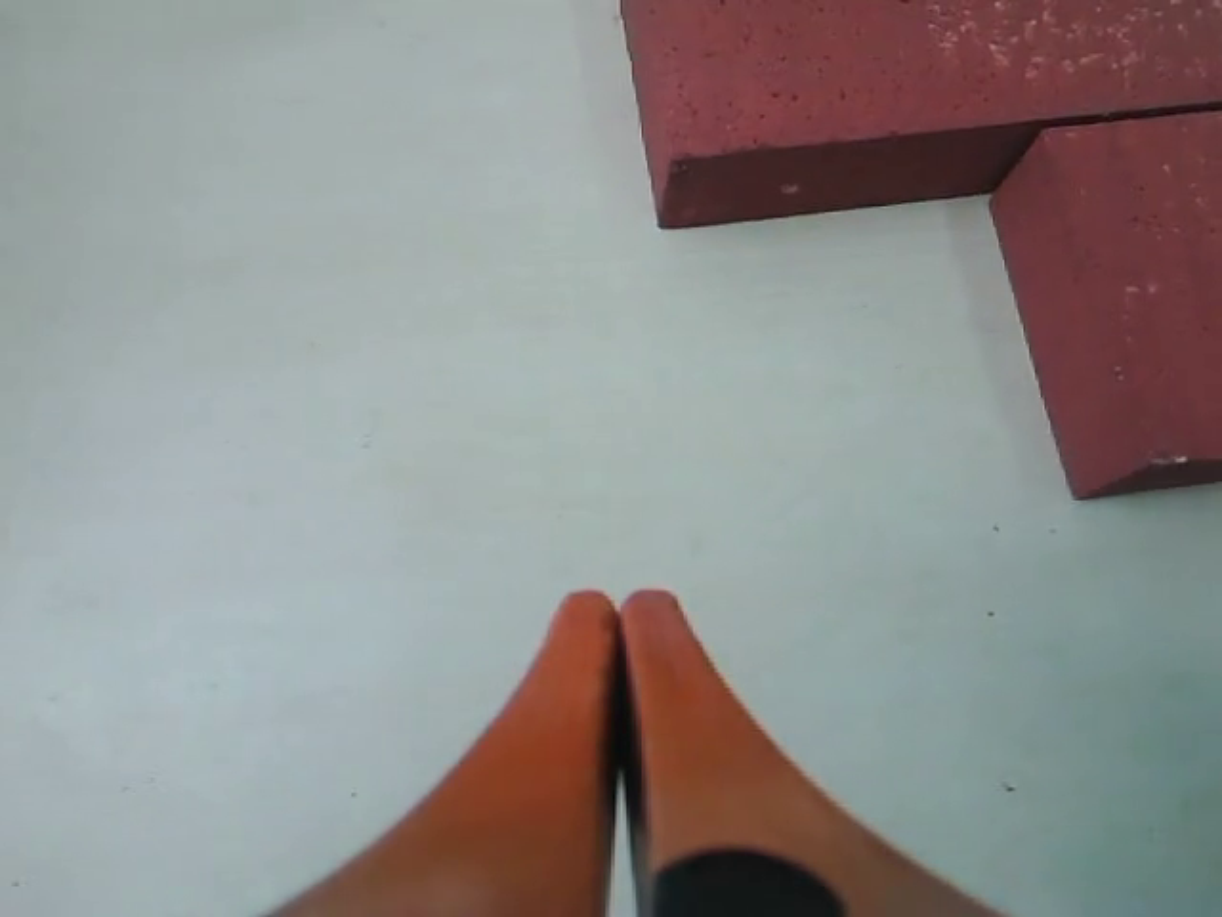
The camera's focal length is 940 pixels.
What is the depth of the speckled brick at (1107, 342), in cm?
31.7
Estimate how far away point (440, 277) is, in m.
0.350
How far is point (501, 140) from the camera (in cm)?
36.7
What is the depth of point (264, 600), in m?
0.315
